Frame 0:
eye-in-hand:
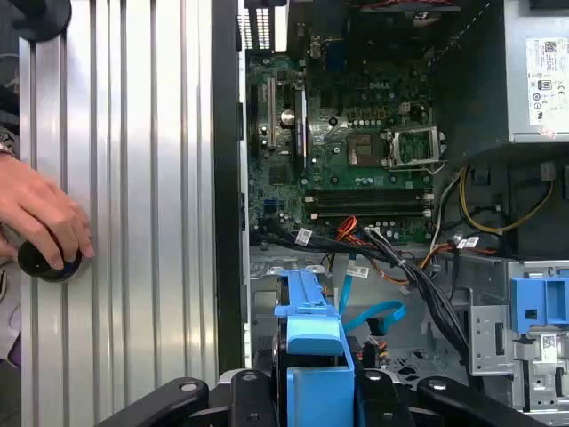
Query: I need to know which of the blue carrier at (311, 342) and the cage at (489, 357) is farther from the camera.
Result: The cage
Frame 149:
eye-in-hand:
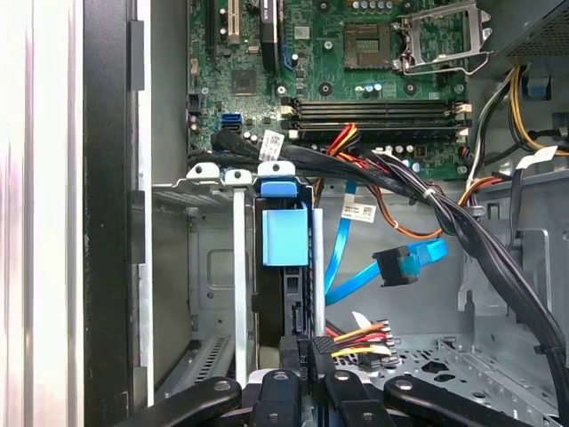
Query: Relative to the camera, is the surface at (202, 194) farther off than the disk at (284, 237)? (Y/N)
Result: Y
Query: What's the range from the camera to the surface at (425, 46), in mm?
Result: 309 mm
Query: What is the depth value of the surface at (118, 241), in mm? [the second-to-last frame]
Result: 462 mm
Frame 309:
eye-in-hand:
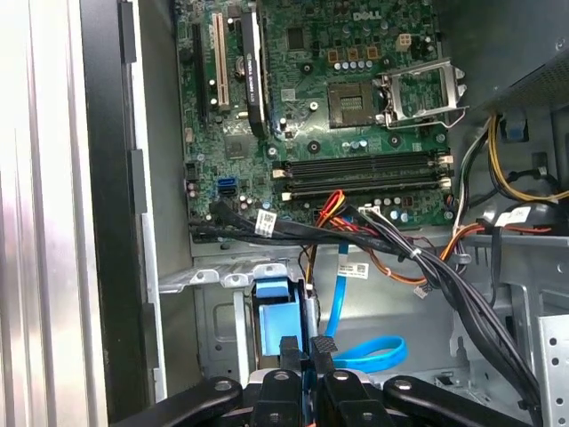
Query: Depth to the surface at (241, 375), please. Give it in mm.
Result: 185 mm
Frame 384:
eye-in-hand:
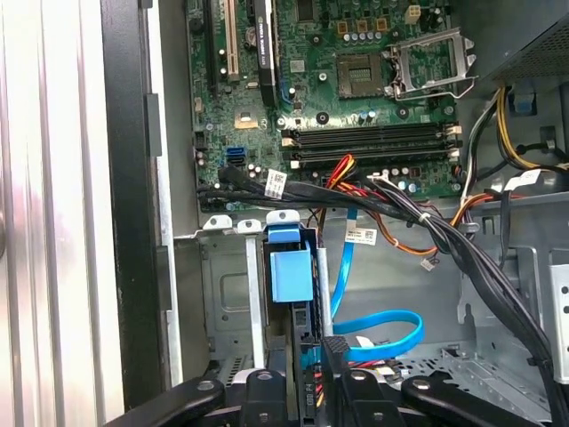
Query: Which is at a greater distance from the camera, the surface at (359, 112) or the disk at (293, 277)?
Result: The surface at (359, 112)
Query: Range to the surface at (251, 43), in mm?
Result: 325 mm
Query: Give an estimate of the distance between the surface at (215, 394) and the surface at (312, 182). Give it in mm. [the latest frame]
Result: 244 mm
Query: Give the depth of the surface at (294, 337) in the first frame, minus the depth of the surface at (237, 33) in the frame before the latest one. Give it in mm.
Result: -212 mm
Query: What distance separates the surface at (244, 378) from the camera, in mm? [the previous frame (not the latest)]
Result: 185 mm
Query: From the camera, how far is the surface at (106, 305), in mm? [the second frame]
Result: 146 mm
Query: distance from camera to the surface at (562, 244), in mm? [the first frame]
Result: 390 mm
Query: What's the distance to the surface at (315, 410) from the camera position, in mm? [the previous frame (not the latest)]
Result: 122 mm
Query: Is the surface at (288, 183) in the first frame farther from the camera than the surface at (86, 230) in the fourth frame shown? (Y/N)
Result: Y
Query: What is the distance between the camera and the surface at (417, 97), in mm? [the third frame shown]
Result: 328 mm
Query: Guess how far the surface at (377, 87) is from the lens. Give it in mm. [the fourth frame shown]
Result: 328 mm
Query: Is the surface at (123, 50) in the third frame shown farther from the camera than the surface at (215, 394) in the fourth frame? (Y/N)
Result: Y
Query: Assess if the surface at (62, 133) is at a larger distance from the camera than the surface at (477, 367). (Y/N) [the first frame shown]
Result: Y
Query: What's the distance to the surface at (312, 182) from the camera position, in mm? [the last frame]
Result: 324 mm
